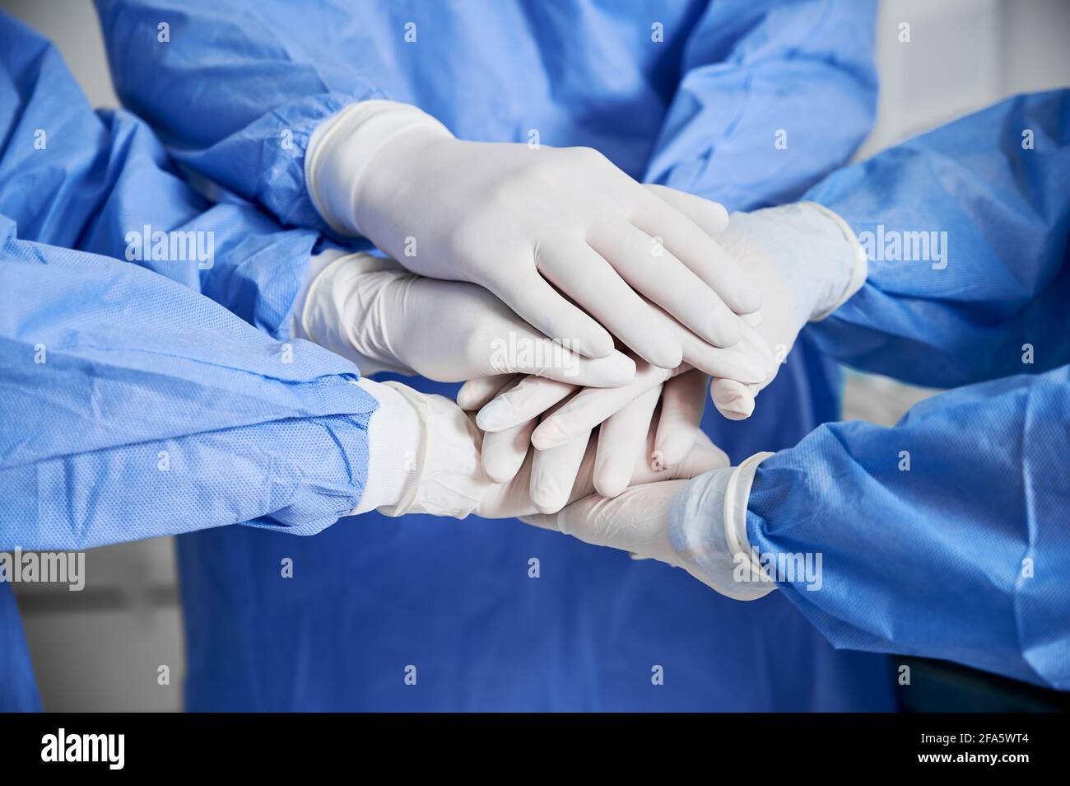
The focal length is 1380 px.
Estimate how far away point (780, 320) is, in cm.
75.3
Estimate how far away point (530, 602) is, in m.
0.86
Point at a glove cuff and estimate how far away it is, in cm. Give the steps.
Pixel: (720, 531)
Opposite edges: (709, 472), (731, 596)
Size in pixels = √((731 - 709)² + (596 - 472)²) = 126 px
True size ≈ 6.1 cm
Distance from the camera = focal length · true size / size in pixels = 1380 · 6.1 / 126 = 66.8 cm
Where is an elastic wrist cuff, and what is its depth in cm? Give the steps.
Pixel: (414, 457)
Opposite edges: (406, 513), (418, 391)
Size in pixels = √((418 - 406)² + (513 - 391)²) = 123 px
True size ≈ 6.2 cm
Distance from the camera = focal length · true size / size in pixels = 1380 · 6.2 / 123 = 69.6 cm
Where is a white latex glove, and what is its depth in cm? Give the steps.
Pixel: (530, 229)
Opposite edges: (309, 146), (755, 310)
Size in pixels = √((755 - 309)² + (310 - 146)²) = 475 px
True size ≈ 23.9 cm
Distance from the camera = focal length · true size / size in pixels = 1380 · 23.9 / 475 = 69.4 cm
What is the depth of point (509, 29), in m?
0.89
